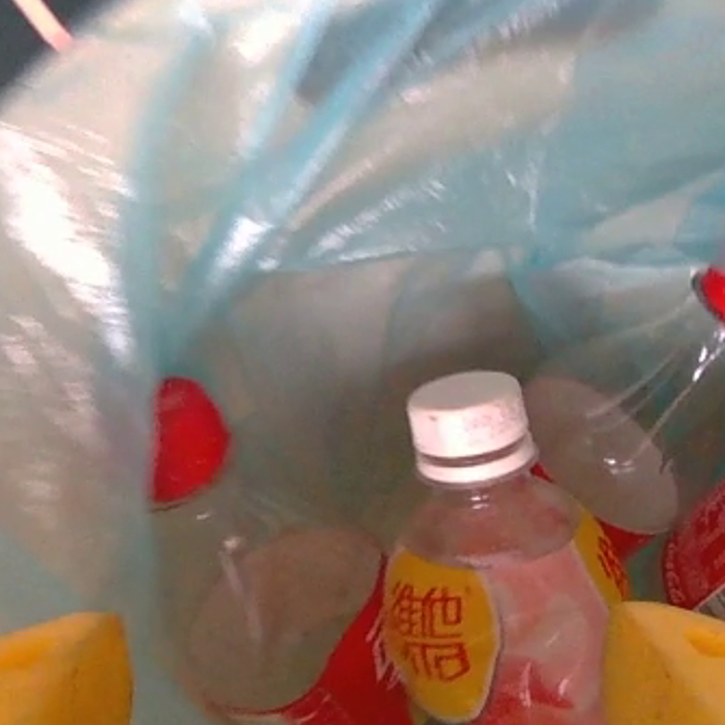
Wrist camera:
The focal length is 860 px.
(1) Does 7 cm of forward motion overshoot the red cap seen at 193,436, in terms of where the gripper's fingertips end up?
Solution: No.
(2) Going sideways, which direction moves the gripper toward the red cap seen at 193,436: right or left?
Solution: Left.
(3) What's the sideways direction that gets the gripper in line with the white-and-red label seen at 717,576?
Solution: Right.
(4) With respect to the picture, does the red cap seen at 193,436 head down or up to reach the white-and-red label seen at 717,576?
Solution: Down.
